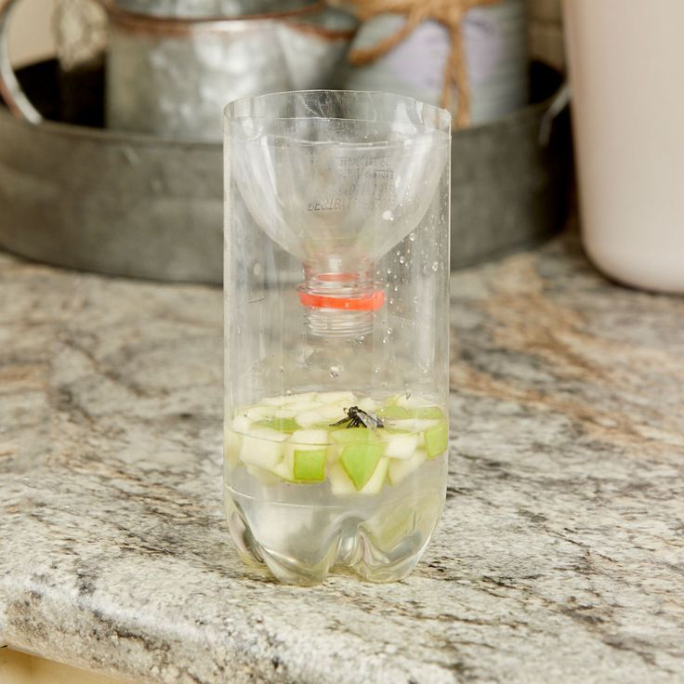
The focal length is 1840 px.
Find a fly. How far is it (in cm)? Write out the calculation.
Location: (360, 419)
Edge pixels: (333, 423), (383, 423)
Size in pixels = 383 − 333 = 50 px
Actual size ≈ 1.8 cm
Distance from the camera = focal length × actual size / size in pixels = 1840 × 1.8 / 50 = 66.2 cm
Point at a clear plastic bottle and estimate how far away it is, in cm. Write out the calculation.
Location: (335, 329)
Edge pixels: (317, 582), (339, 91)
Size in pixels = √((339 − 317)² + (582 − 91)²) = 491 px
Actual size ≈ 17.5 cm
Distance from the camera = focal length × actual size / size in pixels = 1840 × 17.5 / 491 = 65.6 cm
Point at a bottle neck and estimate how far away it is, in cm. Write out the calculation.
Location: (340, 298)
Edge pixels: (297, 289), (381, 307)
Size in pixels = √((381 − 297)² + (307 − 289)²) = 86 px
Actual size ≈ 3.0 cm
Distance from the camera = focal length × actual size / size in pixels = 1840 × 3.0 / 86 = 64.2 cm
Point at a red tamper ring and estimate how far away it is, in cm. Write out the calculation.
Location: (344, 301)
Edge pixels: (299, 300), (384, 302)
Size in pixels = √((384 − 299)² + (302 − 300)²) = 85 px
Actual size ≈ 3.0 cm
Distance from the camera = focal length × actual size / size in pixels = 1840 × 3.0 / 85 = 64.9 cm
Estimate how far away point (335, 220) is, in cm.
65.0
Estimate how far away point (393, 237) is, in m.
0.653
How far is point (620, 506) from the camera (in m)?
0.739
